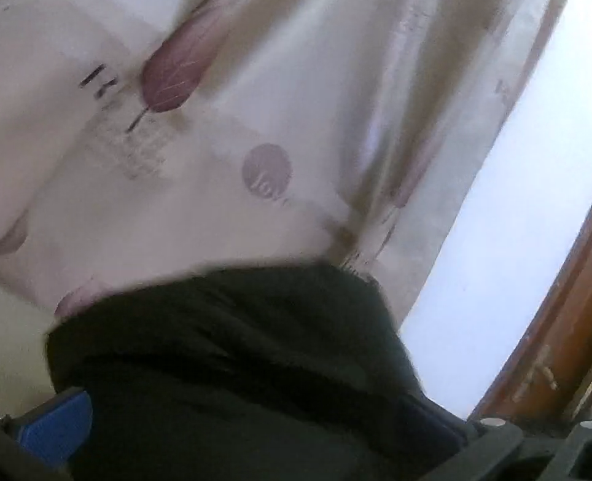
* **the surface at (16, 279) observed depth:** 51 cm
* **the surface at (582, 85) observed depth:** 97 cm
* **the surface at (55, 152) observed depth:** 51 cm
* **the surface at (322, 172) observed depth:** 70 cm
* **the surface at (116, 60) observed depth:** 52 cm
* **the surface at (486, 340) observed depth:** 102 cm
